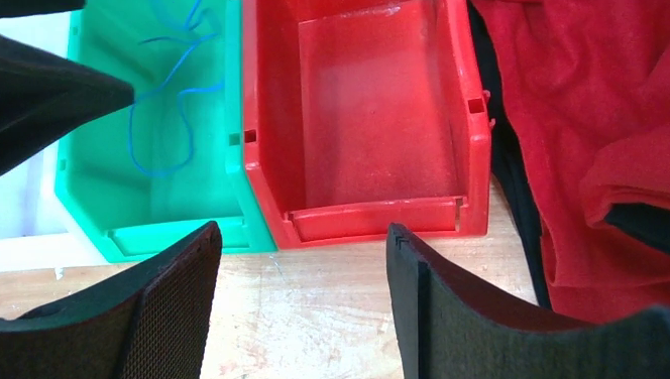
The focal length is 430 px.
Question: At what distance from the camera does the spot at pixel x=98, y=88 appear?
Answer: 18.7cm

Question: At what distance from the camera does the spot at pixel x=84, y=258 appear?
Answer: 28.9cm

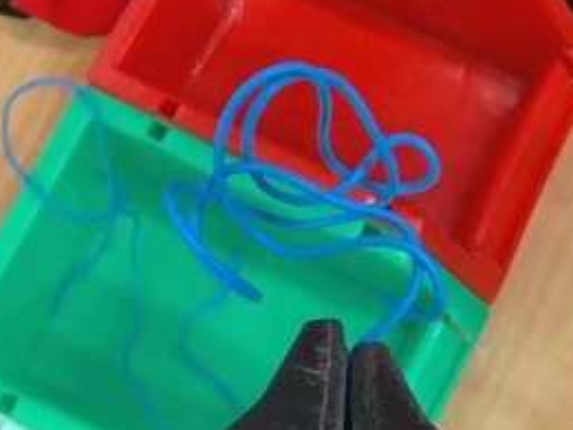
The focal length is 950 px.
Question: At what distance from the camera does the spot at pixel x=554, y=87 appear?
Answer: 39.8cm

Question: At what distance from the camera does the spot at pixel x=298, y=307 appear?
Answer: 42.1cm

